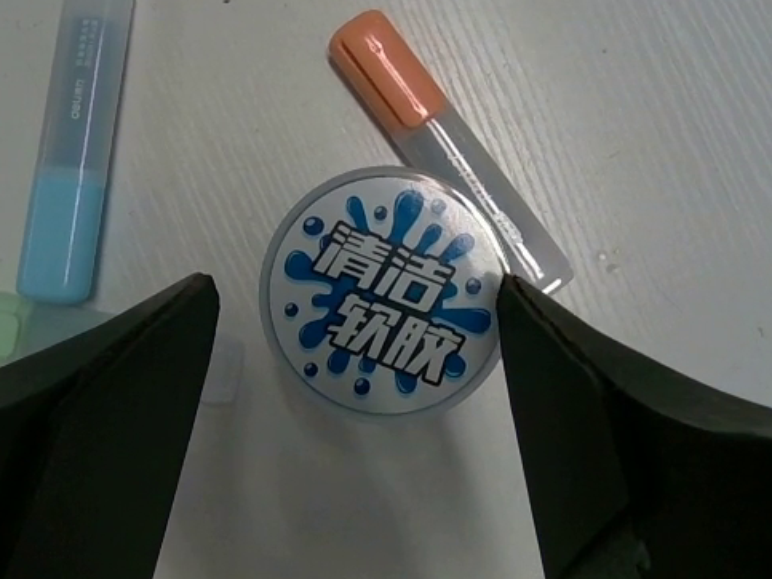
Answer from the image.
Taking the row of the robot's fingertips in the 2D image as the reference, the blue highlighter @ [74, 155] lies above it.
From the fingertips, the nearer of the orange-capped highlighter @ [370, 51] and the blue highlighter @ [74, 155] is the orange-capped highlighter.
